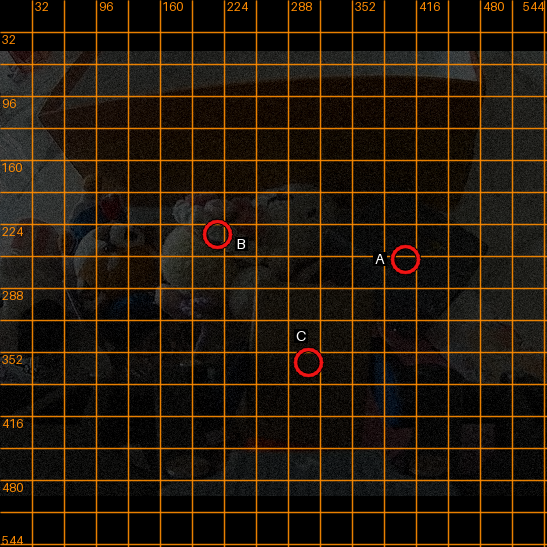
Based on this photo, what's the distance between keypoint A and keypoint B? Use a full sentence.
A straight line from keypoint A to keypoint B would be 10.2 cm long.
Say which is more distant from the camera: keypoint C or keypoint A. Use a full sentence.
Of keypoint C and keypoint A, the one farther from the camera is keypoint A.
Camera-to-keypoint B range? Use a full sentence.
The range from the camera to keypoint B is 22.5 cm.
